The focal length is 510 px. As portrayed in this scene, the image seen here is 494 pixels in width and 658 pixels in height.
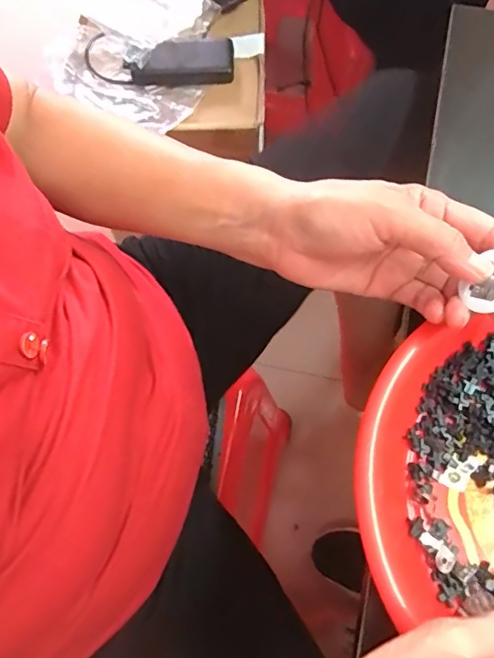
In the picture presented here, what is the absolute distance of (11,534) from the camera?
0.823 ft

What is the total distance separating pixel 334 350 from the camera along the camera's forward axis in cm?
106.6

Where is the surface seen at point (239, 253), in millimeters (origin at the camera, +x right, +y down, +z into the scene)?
(-4, -47, 316)

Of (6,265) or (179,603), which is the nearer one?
(6,265)

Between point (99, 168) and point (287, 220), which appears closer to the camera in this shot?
point (287, 220)

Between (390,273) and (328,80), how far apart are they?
834 millimetres

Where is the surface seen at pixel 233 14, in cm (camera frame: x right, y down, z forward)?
(-2.3, -53.2, 86.4)

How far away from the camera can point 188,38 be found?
79.8cm

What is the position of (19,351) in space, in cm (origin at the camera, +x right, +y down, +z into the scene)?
(-11.0, 1.1, 24.7)

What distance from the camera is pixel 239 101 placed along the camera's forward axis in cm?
75.5

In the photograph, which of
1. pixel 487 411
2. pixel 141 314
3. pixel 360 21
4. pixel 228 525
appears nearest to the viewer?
pixel 487 411

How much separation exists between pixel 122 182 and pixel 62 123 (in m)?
0.060

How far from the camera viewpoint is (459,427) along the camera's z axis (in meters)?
0.284

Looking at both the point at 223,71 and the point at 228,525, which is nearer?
the point at 228,525

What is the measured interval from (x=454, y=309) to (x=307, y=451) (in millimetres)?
846

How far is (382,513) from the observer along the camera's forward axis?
26.2 cm

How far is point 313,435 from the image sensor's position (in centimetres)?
108.1

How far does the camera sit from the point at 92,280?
1.057 feet

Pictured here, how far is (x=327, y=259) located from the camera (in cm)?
28.9

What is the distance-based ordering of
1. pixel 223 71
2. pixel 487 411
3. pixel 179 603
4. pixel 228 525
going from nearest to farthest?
pixel 487 411
pixel 179 603
pixel 228 525
pixel 223 71

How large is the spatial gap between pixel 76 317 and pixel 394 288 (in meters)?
0.190

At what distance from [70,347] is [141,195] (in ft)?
0.355

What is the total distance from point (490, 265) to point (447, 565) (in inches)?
5.94
